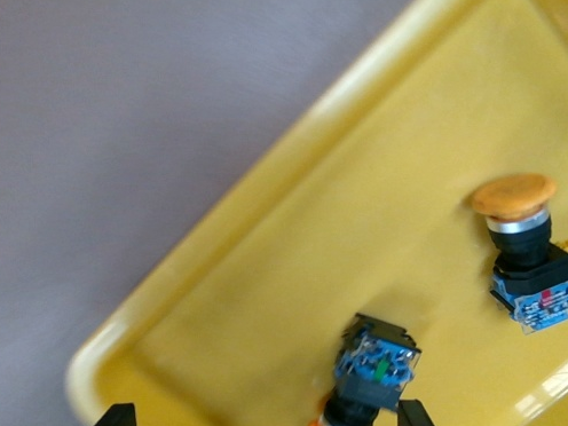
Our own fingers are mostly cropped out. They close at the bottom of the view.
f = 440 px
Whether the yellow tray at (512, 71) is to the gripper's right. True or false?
true
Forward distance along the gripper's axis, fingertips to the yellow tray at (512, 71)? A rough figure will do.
7 centimetres
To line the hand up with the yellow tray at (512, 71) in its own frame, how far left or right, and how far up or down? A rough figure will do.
12 centimetres right; 14 centimetres up
